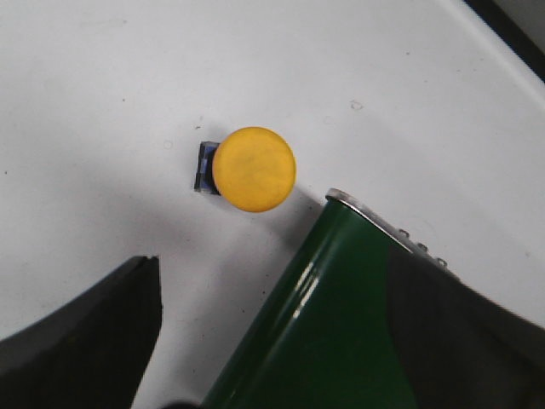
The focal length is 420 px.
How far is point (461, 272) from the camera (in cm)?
30.9
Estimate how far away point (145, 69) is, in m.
0.24
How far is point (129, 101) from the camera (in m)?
0.24
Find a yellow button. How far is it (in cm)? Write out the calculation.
Pixel: (254, 161)
Opposite edges: (225, 140), (284, 199)
Apparent span = √((284 − 225)² + (199 − 140)²) = 83 px
Actual span ≈ 3.7 cm
Depth = focal length × actual span / apparent span = 420 × 3.7 / 83 = 18.7 cm
